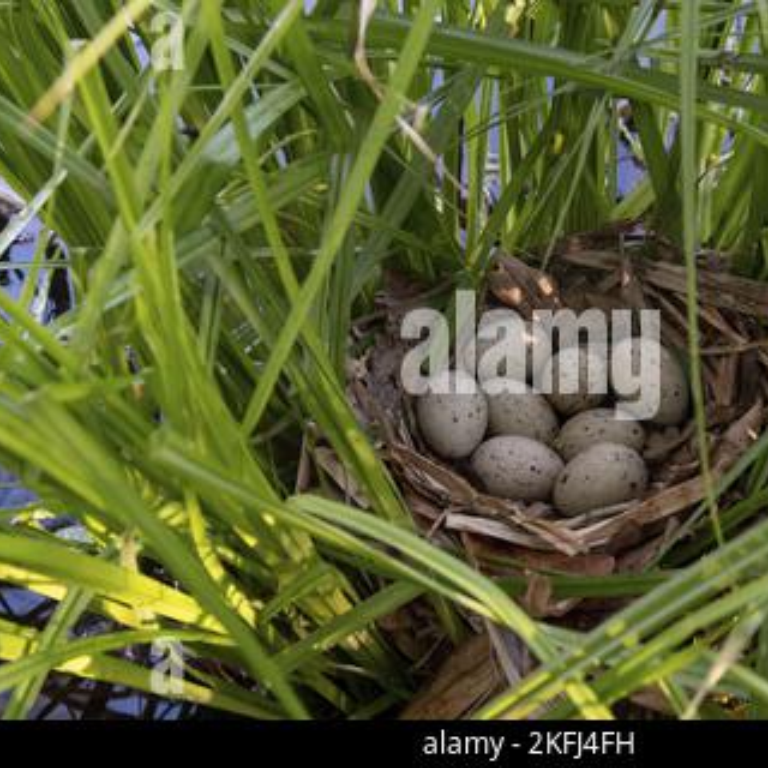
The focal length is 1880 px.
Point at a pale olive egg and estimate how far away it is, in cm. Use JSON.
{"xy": [517, 469], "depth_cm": 103.2}
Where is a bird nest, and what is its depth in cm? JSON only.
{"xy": [666, 454], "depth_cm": 105.0}
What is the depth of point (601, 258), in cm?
106.6
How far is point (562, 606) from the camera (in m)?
0.86
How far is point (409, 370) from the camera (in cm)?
103.0
